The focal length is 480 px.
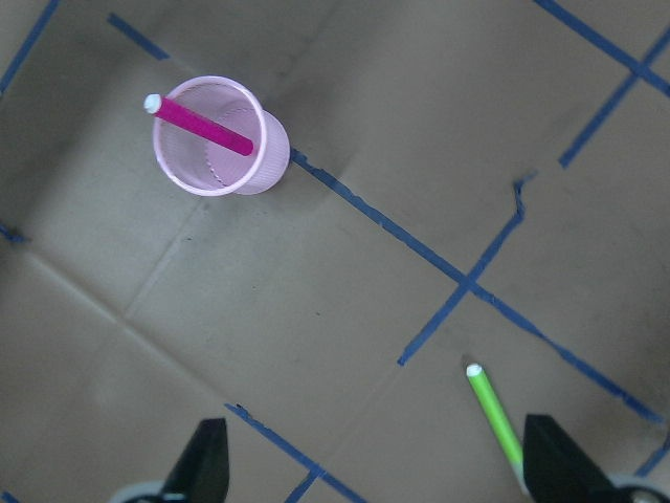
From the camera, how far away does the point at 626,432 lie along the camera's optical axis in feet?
1.460

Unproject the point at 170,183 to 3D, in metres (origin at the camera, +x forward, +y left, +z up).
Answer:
(0.475, 0.167, 0.063)

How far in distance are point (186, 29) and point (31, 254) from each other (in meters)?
0.276

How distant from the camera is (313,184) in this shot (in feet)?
1.505

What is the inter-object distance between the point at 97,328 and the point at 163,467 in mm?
159

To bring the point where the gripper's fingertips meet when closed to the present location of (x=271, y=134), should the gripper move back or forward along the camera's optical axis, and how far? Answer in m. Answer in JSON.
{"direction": "forward", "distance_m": 0.231}

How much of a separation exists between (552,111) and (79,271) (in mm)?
482

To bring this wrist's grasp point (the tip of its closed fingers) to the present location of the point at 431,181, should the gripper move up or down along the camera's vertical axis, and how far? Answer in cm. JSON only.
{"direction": "up", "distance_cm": 12.1}

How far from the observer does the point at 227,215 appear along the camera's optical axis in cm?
47.0

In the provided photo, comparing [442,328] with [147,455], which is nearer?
[442,328]

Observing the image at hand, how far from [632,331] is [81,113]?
0.564m

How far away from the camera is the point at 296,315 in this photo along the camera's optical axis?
47.1cm

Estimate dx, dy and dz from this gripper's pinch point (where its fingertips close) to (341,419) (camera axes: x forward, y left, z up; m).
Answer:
(0.315, 0.010, -0.108)

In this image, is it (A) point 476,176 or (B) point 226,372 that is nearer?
(A) point 476,176

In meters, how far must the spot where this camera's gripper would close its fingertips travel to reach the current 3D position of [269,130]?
0.280

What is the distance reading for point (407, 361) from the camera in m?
0.462

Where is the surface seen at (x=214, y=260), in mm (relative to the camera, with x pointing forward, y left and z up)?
(475, 124, -12)

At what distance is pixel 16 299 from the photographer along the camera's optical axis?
19.79 inches

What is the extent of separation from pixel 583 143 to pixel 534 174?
0.050 meters

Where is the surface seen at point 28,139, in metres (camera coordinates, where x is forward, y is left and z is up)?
(0.487, 0.315, 0.110)

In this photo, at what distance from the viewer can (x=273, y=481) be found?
48.8cm

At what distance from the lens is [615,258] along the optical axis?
434 millimetres

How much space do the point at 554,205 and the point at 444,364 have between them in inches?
6.96

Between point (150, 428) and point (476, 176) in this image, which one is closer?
point (476, 176)

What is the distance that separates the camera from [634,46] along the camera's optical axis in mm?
419
